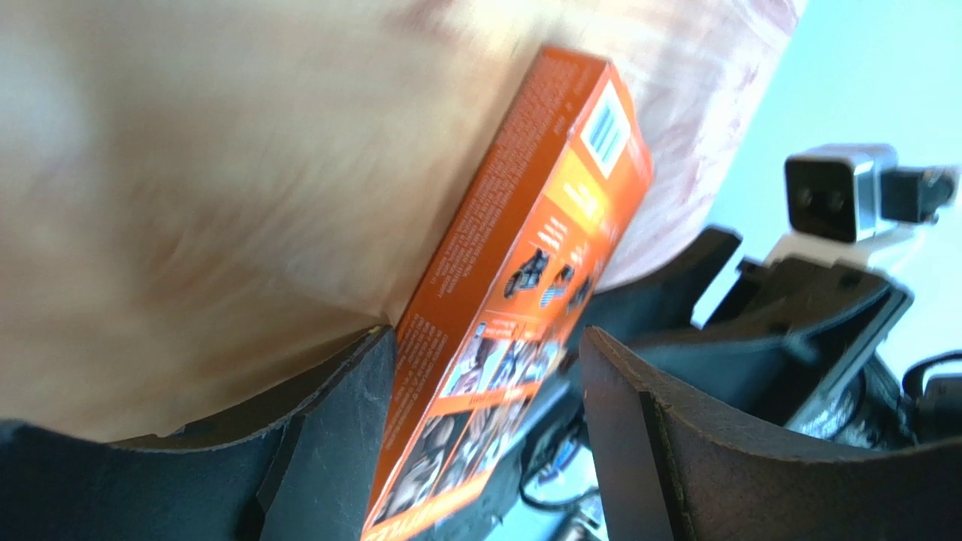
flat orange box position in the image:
(531, 260)
